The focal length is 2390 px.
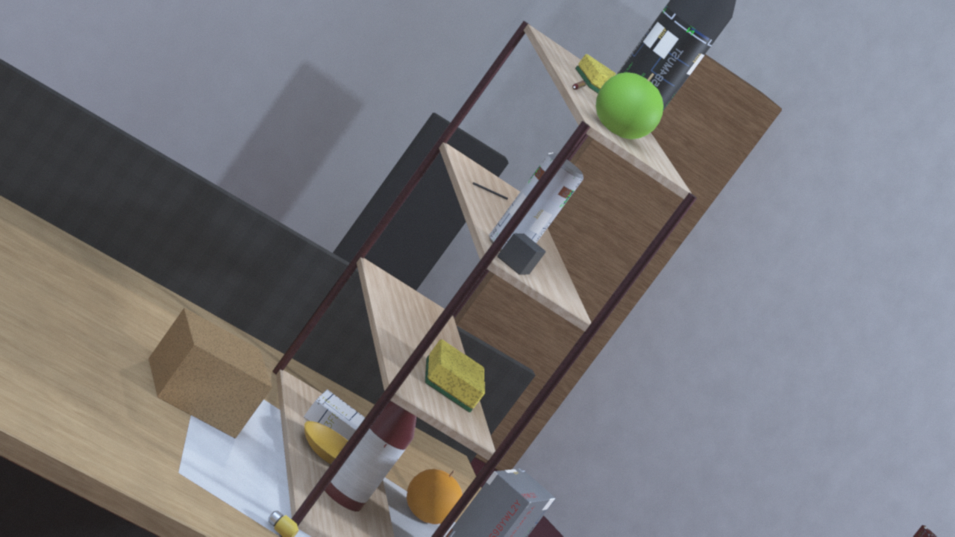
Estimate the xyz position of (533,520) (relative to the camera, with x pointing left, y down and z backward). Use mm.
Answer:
(-72, 328, -3113)

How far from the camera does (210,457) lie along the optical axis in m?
2.957

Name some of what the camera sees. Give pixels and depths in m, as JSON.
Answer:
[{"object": "block", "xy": [521, 253], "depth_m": 2.883}, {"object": "box", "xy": [334, 415], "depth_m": 3.273}]

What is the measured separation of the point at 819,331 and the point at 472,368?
3.140 meters

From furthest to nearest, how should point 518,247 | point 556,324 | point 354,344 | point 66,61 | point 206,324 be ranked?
point 556,324 > point 66,61 > point 354,344 > point 206,324 > point 518,247

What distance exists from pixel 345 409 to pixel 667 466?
9.986 ft

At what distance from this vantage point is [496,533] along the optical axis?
10.034ft

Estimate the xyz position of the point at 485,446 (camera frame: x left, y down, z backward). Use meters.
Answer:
(-0.010, 0.219, -2.941)

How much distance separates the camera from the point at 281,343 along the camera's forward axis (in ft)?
11.471

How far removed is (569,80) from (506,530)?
58.0cm

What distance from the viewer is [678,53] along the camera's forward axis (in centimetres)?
297.1

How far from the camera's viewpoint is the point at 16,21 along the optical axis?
18.974ft

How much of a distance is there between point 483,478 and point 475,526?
0.504ft

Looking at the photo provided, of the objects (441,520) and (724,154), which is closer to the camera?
(441,520)

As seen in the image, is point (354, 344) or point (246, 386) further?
point (354, 344)

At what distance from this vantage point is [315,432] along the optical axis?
126.87 inches

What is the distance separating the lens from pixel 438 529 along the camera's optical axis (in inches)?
116.36

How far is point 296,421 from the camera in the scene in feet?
10.655
